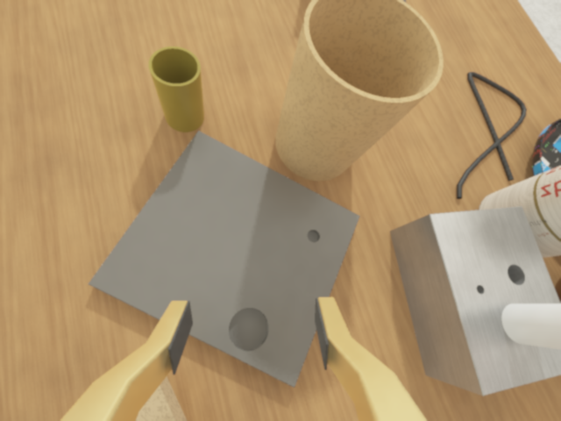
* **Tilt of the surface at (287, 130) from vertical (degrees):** 3°
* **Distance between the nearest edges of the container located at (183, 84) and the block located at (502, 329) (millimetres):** 184 mm
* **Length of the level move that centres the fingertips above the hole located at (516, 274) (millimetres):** 184 mm
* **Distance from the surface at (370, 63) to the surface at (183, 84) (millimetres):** 133 mm
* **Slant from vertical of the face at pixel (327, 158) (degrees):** 3°
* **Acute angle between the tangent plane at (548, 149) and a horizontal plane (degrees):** 0°
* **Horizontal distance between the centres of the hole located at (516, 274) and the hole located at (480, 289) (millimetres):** 33 mm
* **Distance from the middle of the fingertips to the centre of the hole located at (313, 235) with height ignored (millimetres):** 73 mm
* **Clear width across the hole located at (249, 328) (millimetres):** 27 mm
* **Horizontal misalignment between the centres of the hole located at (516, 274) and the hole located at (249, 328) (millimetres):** 183 mm
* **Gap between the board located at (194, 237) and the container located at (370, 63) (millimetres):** 11 mm
